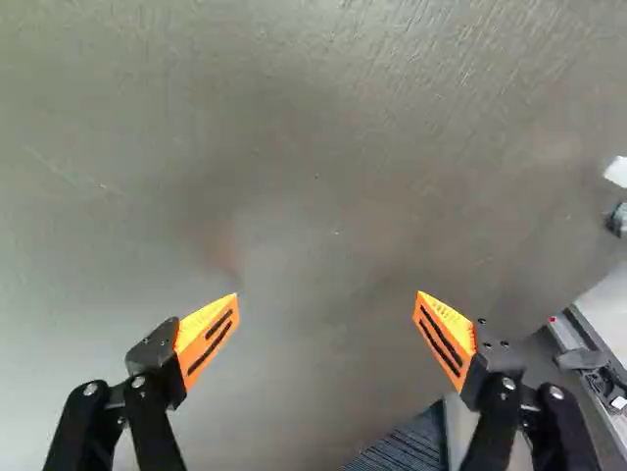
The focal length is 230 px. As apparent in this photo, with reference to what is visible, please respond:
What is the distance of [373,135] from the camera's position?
147 millimetres

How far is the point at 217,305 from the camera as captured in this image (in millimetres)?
155

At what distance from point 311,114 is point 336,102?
16mm

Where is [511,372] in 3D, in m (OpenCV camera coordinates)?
(0.088, 0.059, 0.106)

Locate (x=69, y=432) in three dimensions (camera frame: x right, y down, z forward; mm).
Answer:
(-93, 69, 80)

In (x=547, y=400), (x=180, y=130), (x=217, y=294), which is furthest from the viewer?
(x=217, y=294)

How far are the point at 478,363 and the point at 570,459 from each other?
42 mm

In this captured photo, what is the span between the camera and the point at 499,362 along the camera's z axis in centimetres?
10.4

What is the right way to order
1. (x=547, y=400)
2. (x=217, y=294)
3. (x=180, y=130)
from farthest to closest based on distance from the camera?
(x=217, y=294) > (x=180, y=130) > (x=547, y=400)

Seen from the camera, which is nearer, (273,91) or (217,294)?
(273,91)

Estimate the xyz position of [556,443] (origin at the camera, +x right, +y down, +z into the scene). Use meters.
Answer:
(0.088, 0.074, 0.082)

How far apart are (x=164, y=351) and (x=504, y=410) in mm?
150

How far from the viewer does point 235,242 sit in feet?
0.530

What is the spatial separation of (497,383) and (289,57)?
18.1 centimetres

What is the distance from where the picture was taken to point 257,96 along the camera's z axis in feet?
0.394

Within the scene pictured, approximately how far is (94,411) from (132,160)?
11.6 cm

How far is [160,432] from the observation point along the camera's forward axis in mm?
83

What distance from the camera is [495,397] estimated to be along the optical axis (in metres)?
0.096

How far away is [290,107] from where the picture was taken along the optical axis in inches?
4.95

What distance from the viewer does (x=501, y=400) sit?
0.095 m

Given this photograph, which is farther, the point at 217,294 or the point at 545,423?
the point at 217,294
